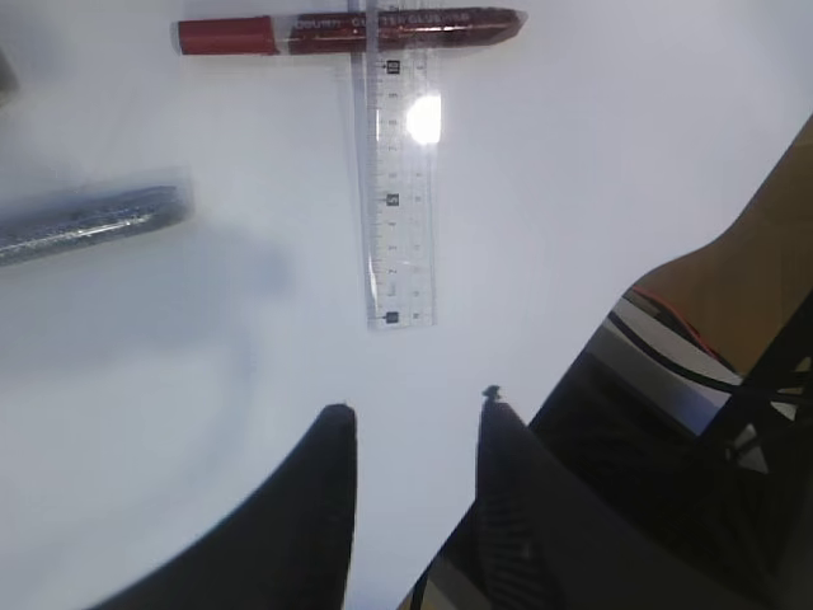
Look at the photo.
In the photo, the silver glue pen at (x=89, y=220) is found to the left of the gripper.
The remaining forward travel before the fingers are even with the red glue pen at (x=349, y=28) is 14.6 cm.
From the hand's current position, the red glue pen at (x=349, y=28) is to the left.
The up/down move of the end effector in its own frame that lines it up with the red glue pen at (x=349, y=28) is 7.8 cm up.
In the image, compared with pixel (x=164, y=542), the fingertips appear higher.
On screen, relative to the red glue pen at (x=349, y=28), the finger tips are lower.
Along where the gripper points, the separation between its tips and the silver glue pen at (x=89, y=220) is 11.3 cm.
